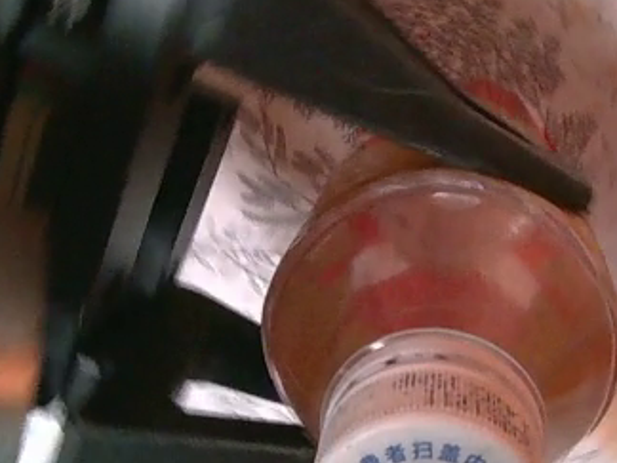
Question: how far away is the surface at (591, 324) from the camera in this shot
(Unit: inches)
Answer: 4.6 inches.

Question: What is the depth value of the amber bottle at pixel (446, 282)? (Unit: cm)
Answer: 11.2 centimeters.

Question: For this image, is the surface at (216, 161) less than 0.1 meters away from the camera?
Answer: No.

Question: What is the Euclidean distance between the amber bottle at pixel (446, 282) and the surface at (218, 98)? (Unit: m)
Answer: 0.078 meters.

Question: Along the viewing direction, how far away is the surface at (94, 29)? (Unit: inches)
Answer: 4.4 inches.

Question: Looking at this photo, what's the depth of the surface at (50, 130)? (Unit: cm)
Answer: 11.6 centimeters.

